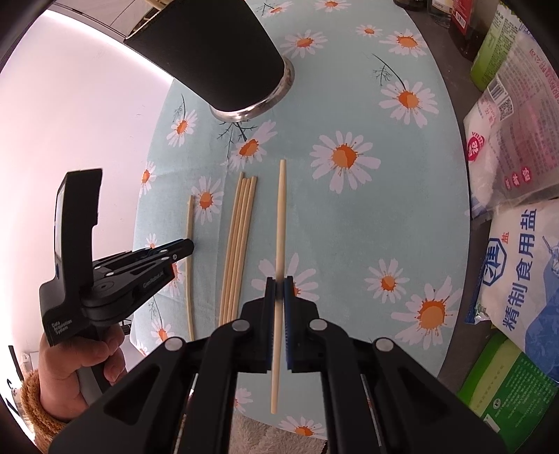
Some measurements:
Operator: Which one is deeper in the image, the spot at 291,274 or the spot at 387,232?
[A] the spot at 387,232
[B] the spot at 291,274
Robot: B
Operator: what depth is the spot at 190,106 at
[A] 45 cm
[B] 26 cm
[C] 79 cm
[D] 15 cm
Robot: B
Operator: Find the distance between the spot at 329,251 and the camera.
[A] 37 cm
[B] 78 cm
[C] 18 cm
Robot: C
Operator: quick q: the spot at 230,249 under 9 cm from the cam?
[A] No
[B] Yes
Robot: A
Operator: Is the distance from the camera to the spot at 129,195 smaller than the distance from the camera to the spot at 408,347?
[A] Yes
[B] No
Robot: B
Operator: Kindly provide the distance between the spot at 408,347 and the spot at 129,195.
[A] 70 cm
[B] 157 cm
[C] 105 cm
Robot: B
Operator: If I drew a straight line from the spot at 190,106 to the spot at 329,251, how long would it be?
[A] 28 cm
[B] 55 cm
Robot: A
